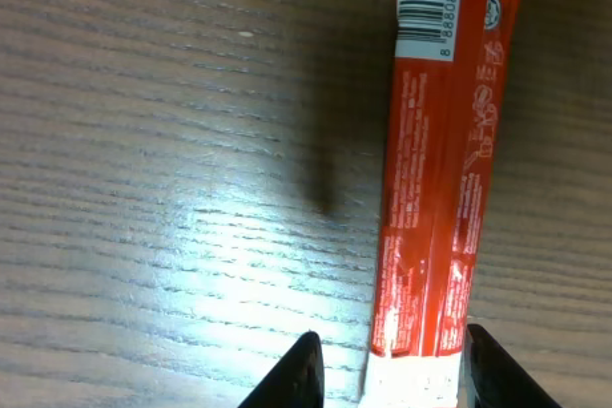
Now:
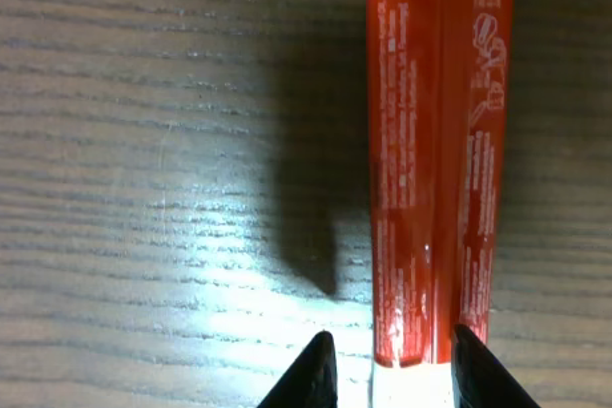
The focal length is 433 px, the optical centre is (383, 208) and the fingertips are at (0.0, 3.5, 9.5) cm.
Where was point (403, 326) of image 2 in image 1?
[397, 323]
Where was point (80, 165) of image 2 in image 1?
[143, 171]
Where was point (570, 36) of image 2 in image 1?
[546, 104]
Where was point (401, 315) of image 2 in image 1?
[396, 314]
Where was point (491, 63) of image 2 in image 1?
[485, 122]
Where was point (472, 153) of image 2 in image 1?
[465, 189]
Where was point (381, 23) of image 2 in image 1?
[405, 86]
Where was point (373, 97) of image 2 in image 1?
[392, 139]
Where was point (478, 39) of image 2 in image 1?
[476, 103]
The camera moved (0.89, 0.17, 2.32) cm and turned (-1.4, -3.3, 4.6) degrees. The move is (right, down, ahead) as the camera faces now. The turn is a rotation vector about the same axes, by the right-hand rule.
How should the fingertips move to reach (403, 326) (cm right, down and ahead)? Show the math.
In image 1: (397, 323)
Lens distortion: small
Without the rotation = (397, 323) rotated by (1.4, 3.3, -4.6) degrees = (431, 310)
Shift in x = 431 - 403 = 28 px
Pixels from centre = 431 - 383 = 48 px
Depth = (focal length * move right - pixels from centre * move ahead) / shift = (433 * 0.89 - 48 * 2.32) / 28 = (385.37 - 111.36) / 28 = 274.01 / 28 = 9.8 cm
Right of the camera = (x - centre x) * depth / focal length = (403 - 383) * 9.8 / 433 = 0.5 cm
Down from the camera = (y - centre y) * depth / focal length = (326 - 208) * 9.8 / 433 = 2.7 cm
Offset = (right, down, depth) - fingertips = (0.5, 2.7, 9.8) - (0.0, 3.5, 9.5) = (0.5, -0.8, 0.3) cm
Between the fingers? maybe
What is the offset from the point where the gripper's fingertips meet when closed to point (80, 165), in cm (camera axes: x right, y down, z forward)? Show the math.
In image 1: (143, 171)
Lens distortion: small
Without the rotation = (143, 171) rotated by (1.4, 3.3, -4.6) degrees = (172, 179)
Shift in x = 172 - 80 = 92 px
Pixels from centre = 172 - 383 = -211 px
Depth = (focal length * move right - pixels from centre * move ahead) / shift = (433 * 0.89 - (-211) * 2.32) / 92 = (385.37 - (-489.52)) / 92 = 874.89 / 92 = 9.5 cm
Right of the camera = (x - centre x) * depth / focal length = (80 - 383) * 9.5 / 433 = -6.6 cm
Down from the camera = (y - centre y) * depth / focal length = (165 - 208) * 9.5 / 433 = -0.9 cm
Offset = (right, down, depth) - fingertips = (-6.6, -0.9, 9.5) - (0.0, 3.5, 9.5) = (-6.6, -4.4, 0.0) cm
Between the fingers? no
